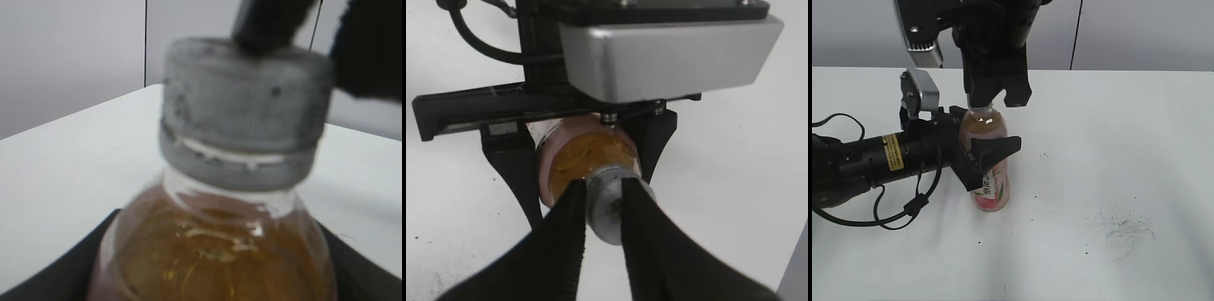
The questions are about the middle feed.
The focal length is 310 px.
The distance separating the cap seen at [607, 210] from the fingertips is 0.4 inches.
